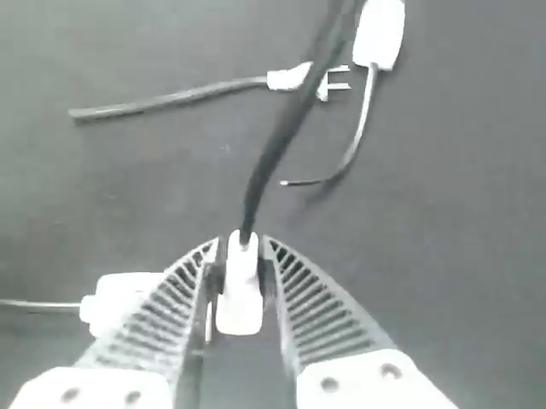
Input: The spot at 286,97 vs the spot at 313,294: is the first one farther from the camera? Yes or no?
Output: Yes.
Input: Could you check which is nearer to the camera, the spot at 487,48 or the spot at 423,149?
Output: I'd say the spot at 423,149.
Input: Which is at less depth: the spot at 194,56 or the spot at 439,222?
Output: Closer: the spot at 439,222
